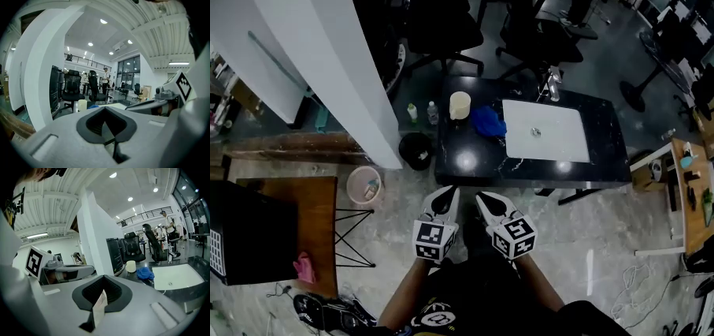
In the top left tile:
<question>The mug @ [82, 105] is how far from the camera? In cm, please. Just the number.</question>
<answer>39</answer>
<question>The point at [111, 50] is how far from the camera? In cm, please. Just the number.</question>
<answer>598</answer>
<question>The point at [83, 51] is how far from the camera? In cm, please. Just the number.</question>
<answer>548</answer>
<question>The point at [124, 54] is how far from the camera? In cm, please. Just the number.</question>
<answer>542</answer>
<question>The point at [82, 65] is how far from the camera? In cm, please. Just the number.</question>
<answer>551</answer>
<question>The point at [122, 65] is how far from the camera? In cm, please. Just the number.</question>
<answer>652</answer>
